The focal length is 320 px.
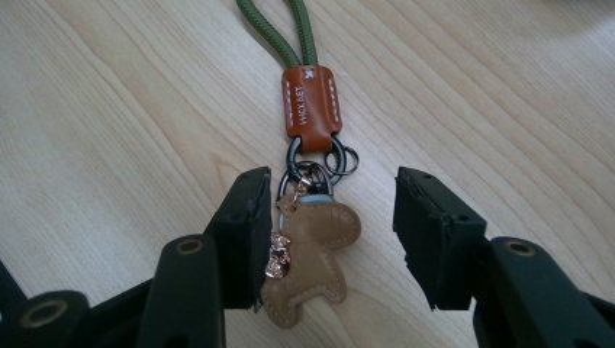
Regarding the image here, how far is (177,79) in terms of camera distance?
0.157m

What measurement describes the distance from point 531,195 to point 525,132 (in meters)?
0.031

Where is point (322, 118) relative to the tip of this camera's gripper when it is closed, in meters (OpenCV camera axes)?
(-0.002, -0.031, 0.029)

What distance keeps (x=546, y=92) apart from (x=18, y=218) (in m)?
0.259

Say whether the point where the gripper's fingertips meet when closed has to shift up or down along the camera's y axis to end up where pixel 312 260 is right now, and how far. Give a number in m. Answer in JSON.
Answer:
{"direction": "down", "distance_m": 0.029}

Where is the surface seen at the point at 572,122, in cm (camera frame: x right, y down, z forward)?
(13.0, -2.5, 15.4)

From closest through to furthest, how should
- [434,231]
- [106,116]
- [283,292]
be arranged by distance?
[434,231] < [283,292] < [106,116]

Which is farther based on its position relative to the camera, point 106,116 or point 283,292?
point 106,116

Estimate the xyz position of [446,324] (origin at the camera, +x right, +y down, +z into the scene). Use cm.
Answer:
(6.0, 6.5, 13.6)

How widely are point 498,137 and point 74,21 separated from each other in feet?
0.730

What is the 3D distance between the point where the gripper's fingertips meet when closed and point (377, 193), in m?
0.042

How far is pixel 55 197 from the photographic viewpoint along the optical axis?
145mm

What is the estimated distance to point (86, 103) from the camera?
154 mm

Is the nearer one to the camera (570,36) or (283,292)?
(283,292)

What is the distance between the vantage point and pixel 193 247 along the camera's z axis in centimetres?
6.8

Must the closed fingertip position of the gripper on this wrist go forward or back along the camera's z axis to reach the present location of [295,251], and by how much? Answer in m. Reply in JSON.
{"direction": "forward", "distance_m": 0.020}

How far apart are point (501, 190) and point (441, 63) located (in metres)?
0.069

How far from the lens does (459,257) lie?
70 millimetres

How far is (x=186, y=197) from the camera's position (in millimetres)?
145

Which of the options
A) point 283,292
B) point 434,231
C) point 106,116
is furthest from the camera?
point 106,116

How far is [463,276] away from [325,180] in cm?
7.7

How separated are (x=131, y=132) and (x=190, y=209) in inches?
1.90

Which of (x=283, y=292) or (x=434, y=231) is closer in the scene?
(x=434, y=231)

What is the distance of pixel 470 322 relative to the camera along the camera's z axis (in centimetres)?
13.5

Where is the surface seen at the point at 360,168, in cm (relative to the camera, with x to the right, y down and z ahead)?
(2.5, -0.2, 14.9)

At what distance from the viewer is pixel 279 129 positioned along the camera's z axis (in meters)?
0.152

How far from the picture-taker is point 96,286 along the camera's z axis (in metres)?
0.137
